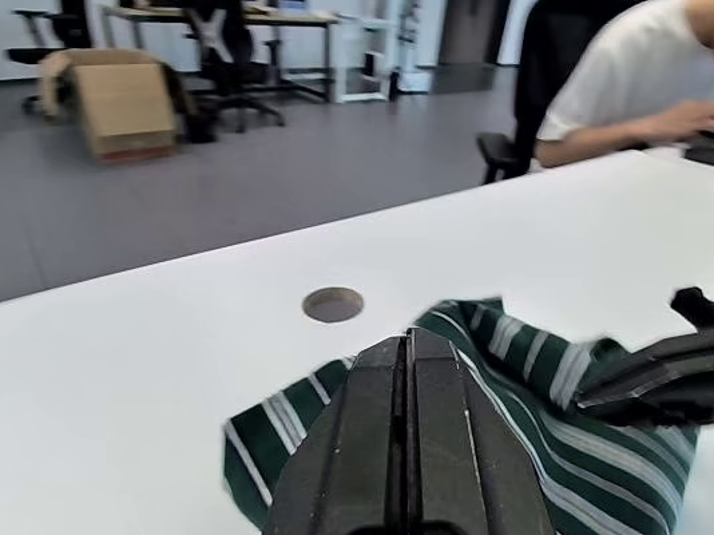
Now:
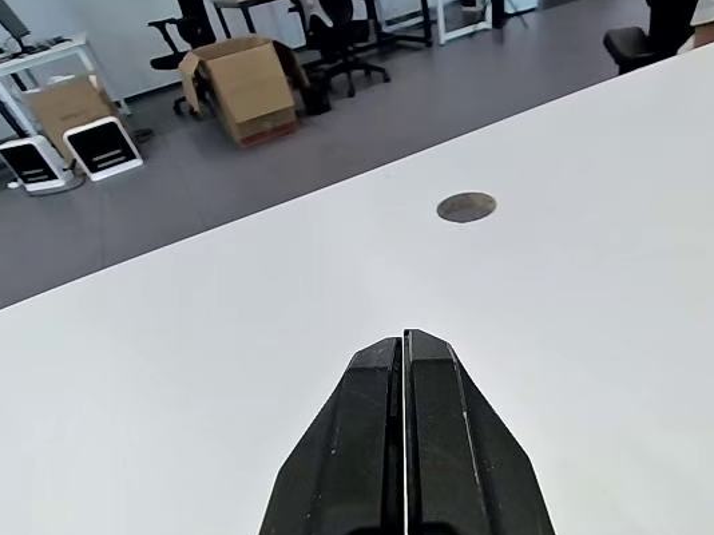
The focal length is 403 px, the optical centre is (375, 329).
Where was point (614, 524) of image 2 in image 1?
out of view
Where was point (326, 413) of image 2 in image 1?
on the gripper
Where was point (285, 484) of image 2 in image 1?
on the gripper
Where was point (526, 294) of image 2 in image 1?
hidden
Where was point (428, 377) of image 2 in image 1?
on the gripper
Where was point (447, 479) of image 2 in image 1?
on the gripper
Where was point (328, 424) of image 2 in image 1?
on the gripper
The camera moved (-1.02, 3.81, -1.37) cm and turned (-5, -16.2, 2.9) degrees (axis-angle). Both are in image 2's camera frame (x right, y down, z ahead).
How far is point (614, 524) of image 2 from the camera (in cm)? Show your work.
In image 1: out of view, so can't triangulate
Depth by eye: about 17.8 cm
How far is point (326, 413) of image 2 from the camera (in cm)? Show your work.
In image 1: it moves with the camera, so can't triangulate
Depth by eye: about 6.9 cm
